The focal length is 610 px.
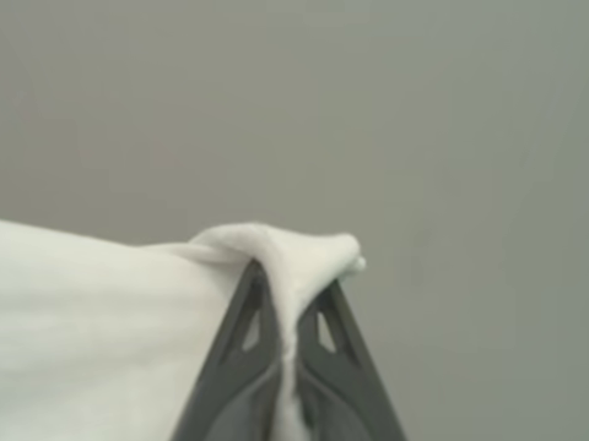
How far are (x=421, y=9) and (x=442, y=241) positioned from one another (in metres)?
0.128

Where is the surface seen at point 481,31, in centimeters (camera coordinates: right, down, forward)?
(9.0, -9.2, 29.7)

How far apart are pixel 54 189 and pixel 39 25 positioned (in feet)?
0.319

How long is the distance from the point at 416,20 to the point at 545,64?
6.7 centimetres

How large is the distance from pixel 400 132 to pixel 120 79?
15.4 cm

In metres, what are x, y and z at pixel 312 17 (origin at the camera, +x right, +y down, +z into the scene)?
(0.009, -0.102, 0.302)

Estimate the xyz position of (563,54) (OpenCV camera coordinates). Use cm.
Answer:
(13.0, -8.1, 29.8)

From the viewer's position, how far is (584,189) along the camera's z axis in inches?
12.79

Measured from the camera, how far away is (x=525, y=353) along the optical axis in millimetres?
372

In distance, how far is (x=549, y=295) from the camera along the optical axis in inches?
13.94

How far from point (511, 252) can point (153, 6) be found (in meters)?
0.236

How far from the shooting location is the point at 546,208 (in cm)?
33.2

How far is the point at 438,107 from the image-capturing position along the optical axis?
0.314 m

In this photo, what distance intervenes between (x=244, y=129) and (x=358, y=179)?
0.069 meters

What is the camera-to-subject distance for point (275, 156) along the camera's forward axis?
1.100ft

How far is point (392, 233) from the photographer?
348mm

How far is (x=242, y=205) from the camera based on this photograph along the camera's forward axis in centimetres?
35.2

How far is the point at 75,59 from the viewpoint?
12.78 inches
